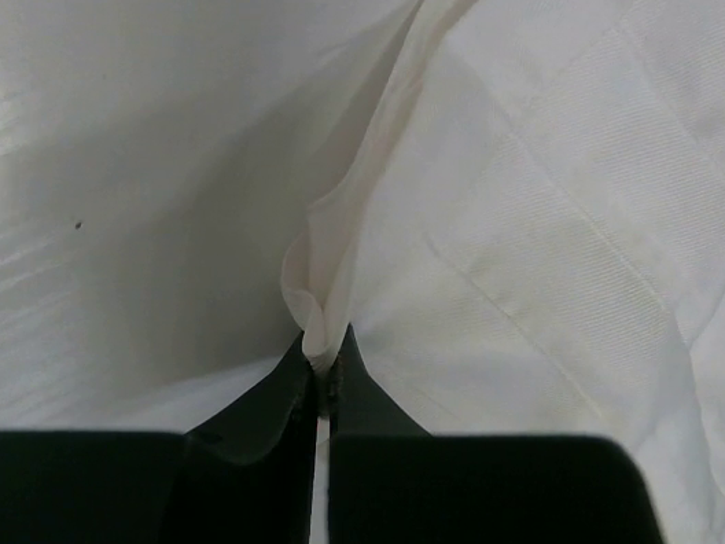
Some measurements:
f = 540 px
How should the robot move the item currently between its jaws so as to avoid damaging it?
It should keep a secure but gentle grip and move slowly, without tugging sharply.

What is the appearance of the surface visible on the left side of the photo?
A smooth, white, slightly shiny surface

So how far away from us is the surface at x=245, y=239 in this picture?
0.132 m.

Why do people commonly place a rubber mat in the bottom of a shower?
A rubber mat provides grip and helps to prevent people from slipping on the wet floor.

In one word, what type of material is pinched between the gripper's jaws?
Fabric

From where the camera stands, is the spot near x=569, y=212 or the surface at x=147, y=504 closer?
The surface at x=147, y=504.

From where the camera stands, is the surface at x=647, y=74 or the surface at x=250, y=46 closer?
The surface at x=250, y=46.

